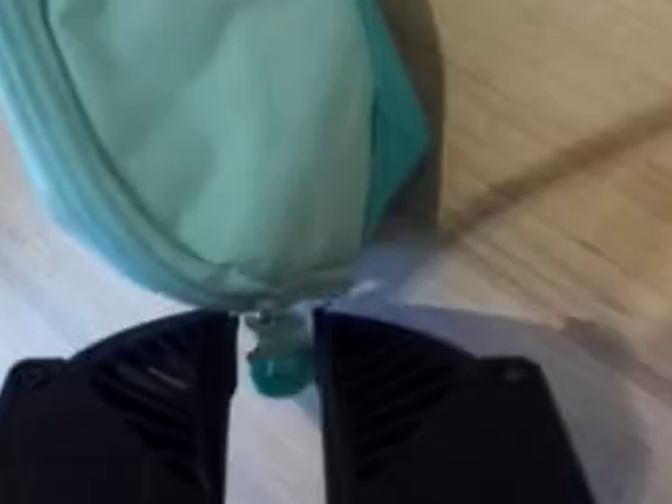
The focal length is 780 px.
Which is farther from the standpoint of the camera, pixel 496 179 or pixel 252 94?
pixel 496 179

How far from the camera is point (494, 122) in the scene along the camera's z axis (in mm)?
196

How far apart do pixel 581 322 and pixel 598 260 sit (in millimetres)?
16

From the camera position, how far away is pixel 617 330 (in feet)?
0.626

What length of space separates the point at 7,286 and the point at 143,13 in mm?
164

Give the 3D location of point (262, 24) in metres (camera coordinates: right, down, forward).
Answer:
(-0.016, -0.049, 0.168)

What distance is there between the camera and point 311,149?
0.536 ft

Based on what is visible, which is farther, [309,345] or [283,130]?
[309,345]

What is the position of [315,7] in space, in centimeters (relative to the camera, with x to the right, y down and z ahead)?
(-0.5, -5.5, 17.6)

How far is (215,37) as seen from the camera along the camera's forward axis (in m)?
0.163

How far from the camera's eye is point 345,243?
0.192 m

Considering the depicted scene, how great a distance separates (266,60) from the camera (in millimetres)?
161

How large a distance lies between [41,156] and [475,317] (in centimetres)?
11.5

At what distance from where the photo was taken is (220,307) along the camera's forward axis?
7.21 inches

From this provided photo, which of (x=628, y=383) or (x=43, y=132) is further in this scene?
(x=628, y=383)

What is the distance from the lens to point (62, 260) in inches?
10.95

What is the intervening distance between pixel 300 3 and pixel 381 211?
0.054 m

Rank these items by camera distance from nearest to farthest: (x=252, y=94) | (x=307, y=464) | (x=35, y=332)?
(x=252, y=94) < (x=307, y=464) < (x=35, y=332)

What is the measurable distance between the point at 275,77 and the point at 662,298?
0.333ft

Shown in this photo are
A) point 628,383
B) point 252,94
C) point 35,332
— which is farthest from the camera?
point 35,332

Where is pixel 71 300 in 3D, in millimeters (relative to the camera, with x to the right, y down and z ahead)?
(-98, 18, 280)

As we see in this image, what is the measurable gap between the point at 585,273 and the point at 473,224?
3.0 cm

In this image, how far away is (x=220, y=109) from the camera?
0.157 meters
